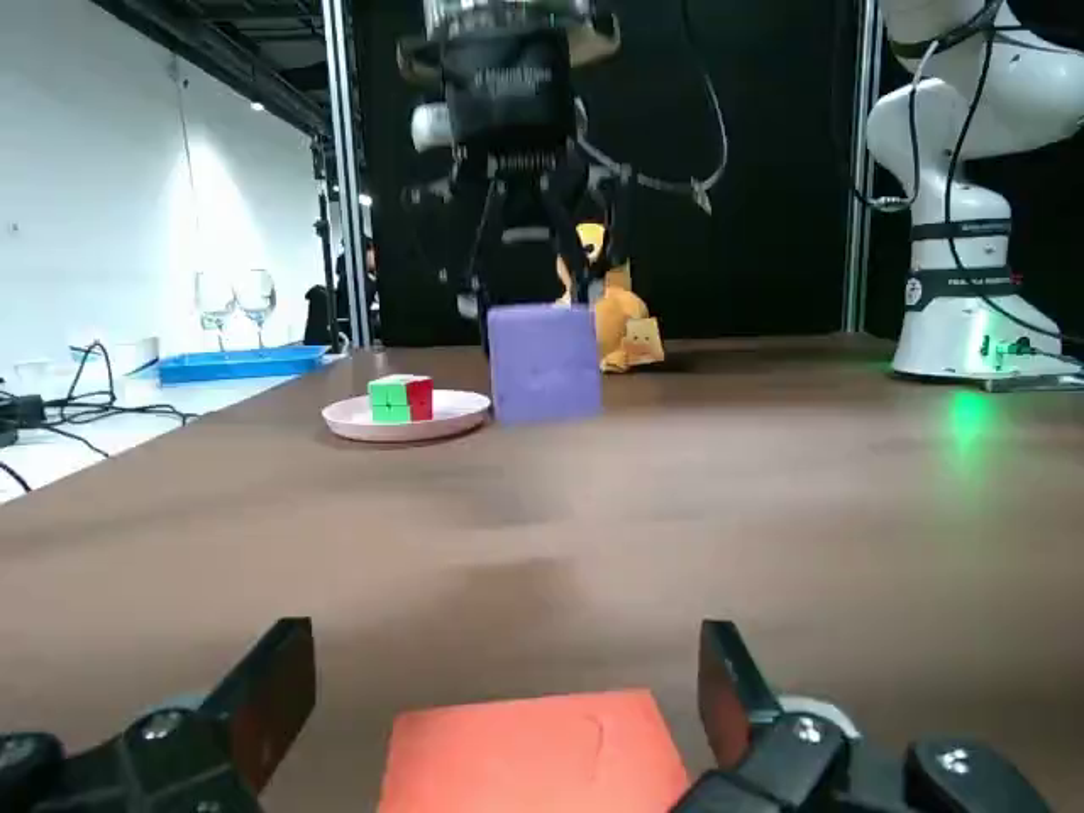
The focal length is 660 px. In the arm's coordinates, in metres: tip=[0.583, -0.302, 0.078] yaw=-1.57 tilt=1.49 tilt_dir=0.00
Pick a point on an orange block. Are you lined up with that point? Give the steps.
Orange block: at (573, 752)
Where the gripper would land if lowered straight down: (515, 694)
Error right in the picture ≈ 0.014 m
Error up in the picture ≈ -0.020 m
Picture right, in the arm's axes = (cos(yaw), sin(yaw)) = (cos(-1.57), sin(-1.57)) = (0.001, -1.000)
Picture up, in the arm's axes = (-sin(yaw), cos(yaw)) = (1.000, 0.001)
Move = error right * picture right + error up * picture up = 0.014 * (0.001, -1.000) + (-0.020) * (1.000, 0.001) = (-0.020, -0.014) m
New position = tip + move = (0.583, -0.302) + (-0.020, -0.014) = (0.563, -0.316) m
Length of the move = sqrt((-0.020)^2 + (-0.014)^2) = 0.024 m
Lined up (within 0.02 m)? 0.024 >= 0.02, so no
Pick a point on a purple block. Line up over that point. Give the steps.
Purple block: at (544, 351)
Where the gripper would land if lowered straight down: (515, 694)
Error right in the picture ≈ 0.007 m
Error up in the picture ≈ 0.201 m
Picture right, in the arm's axes = (cos(yaw), sin(yaw)) = (cos(-1.57), sin(-1.57)) = (0.001, -1.000)
Picture up, in the arm's axes = (-sin(yaw), cos(yaw)) = (1.000, 0.001)
Move = error right * picture right + error up * picture up = 0.007 * (0.001, -1.000) + 0.201 * (1.000, 0.001) = (0.201, -0.007) m
New position = tip + move = (0.583, -0.302) + (0.201, -0.007) = (0.784, -0.309) m
Length of the move = sqrt(0.201^2 + (-0.007)^2) = 0.201 m
Lined up before moving (within 0.02 m)? 0.201 >= 0.02, so no
